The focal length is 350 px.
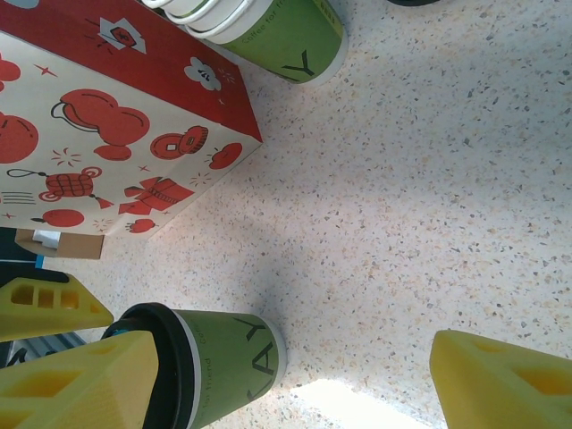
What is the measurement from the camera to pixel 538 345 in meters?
0.180

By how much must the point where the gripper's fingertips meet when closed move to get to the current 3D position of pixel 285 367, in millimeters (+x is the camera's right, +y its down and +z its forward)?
(-3, 84, 184)

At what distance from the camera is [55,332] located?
7.85 inches

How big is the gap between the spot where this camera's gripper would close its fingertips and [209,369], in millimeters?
133

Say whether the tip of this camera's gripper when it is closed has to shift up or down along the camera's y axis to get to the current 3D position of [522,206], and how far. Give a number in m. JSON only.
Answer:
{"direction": "up", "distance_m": 0.041}

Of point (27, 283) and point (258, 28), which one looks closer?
point (27, 283)

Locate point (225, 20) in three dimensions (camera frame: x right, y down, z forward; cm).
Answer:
(-3.7, -12.0, 21.0)

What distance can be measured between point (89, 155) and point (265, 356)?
0.682 feet

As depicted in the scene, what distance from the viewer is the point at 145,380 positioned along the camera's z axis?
8.7 cm

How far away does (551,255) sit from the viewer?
0.183m

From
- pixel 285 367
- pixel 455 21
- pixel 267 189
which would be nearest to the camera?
pixel 455 21

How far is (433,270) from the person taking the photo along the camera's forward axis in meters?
0.219

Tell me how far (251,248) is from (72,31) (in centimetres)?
20.6

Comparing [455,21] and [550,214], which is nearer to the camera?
[550,214]

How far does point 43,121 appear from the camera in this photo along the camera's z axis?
0.774ft

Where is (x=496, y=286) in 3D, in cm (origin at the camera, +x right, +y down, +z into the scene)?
(11.8, 3.9, 19.6)

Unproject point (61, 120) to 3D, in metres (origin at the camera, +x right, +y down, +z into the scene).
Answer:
(-0.156, -0.068, 0.239)

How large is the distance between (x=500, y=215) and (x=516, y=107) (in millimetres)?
65

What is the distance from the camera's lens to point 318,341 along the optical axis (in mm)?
262

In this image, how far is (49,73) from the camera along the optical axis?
208 mm

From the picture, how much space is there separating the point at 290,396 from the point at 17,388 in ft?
0.776

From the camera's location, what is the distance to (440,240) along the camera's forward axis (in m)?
0.219

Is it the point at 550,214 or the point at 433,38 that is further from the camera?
the point at 433,38

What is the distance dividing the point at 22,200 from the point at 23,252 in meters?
0.517

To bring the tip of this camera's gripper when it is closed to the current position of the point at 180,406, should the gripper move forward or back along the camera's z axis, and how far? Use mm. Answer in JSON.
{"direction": "forward", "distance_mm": 90}

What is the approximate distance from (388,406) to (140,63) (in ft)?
0.962

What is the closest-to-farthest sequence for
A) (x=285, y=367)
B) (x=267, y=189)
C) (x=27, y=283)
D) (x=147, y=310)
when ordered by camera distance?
(x=27, y=283)
(x=147, y=310)
(x=285, y=367)
(x=267, y=189)
